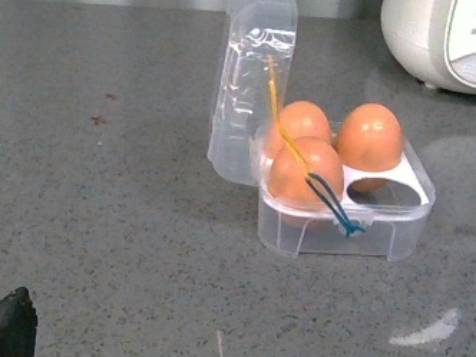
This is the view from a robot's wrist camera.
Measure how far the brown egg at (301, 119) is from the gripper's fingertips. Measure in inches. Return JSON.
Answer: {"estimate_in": 10.1}
